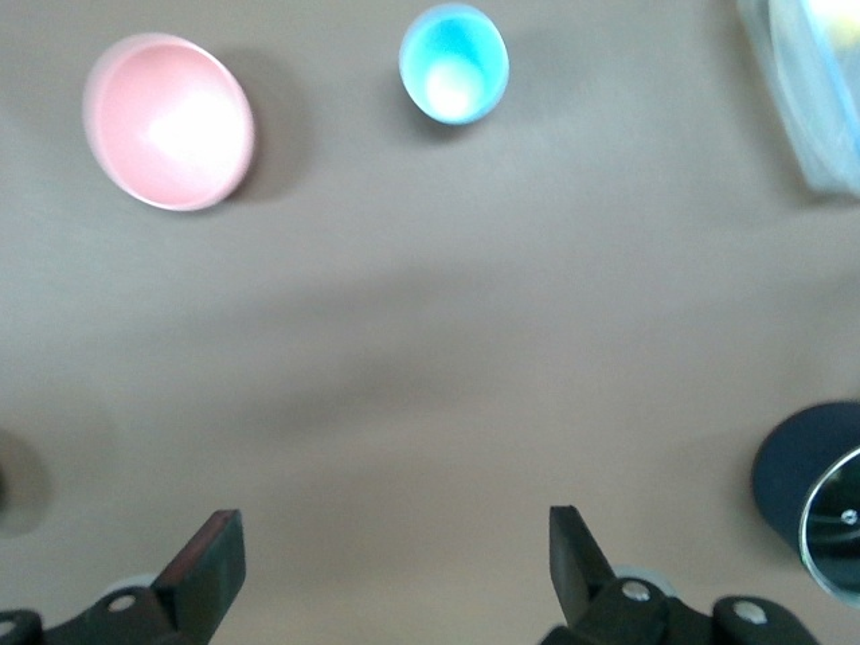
[request] Tell me how far the end effector's fingertips are from the blue bowl at (x=454, y=66).
a. 18.6 cm
b. 8.7 cm
c. 85.4 cm
d. 39.9 cm
[reply] d. 39.9 cm
